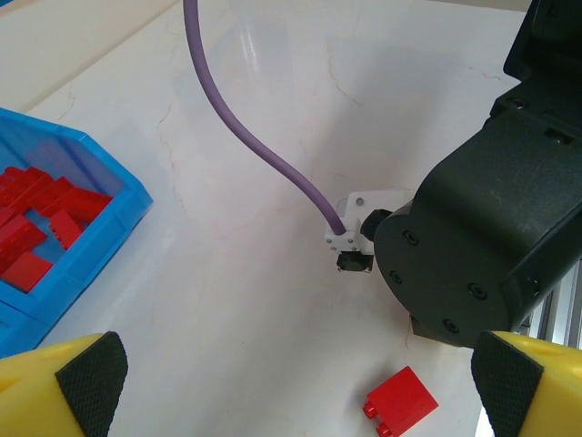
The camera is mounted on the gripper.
Scanning sideways across the image, starting from which edge, left or right, would the blue bin seen at (61, 150) turn up sooner? left
If the red lego seen at (401, 401) were shoved to the left across the picture, would it head toward the edge or the middle? the middle
If a hook dragged the blue bin seen at (61, 150) horizontally until it lined up with the picture's centre, would it move left or right? right
